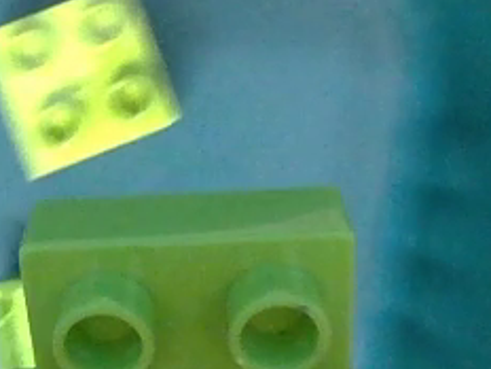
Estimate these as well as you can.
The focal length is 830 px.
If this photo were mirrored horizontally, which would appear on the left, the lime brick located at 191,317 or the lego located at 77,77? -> The lime brick.
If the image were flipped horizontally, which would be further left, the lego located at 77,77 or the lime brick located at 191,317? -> The lime brick.
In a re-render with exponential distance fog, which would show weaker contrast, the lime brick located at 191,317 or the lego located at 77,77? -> The lego.
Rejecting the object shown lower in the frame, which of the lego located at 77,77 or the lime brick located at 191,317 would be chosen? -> The lego.
